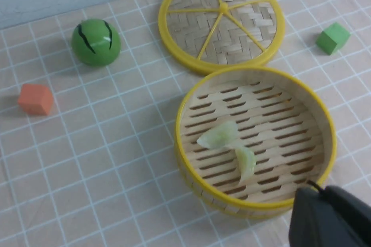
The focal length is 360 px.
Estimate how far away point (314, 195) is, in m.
0.108
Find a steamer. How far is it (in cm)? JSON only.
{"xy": [178, 135], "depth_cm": 49.7}
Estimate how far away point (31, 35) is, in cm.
64.7
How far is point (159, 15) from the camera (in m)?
0.659
